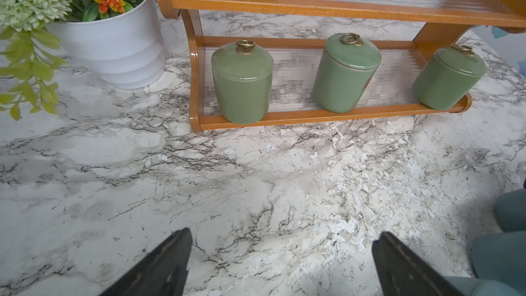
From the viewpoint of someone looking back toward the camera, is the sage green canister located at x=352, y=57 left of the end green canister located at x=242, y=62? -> yes
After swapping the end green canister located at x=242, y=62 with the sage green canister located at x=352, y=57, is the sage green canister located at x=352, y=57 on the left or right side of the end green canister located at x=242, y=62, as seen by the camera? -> left
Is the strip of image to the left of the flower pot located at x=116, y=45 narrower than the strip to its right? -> yes
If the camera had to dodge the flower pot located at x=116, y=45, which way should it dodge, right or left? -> right
